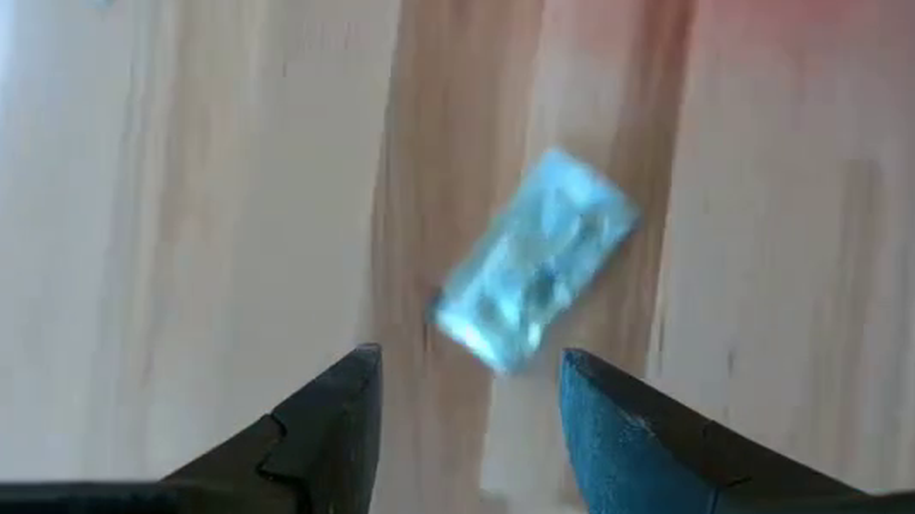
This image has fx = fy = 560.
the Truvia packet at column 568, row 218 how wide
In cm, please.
3.4 cm
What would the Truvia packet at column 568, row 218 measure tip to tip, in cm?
6.4 cm
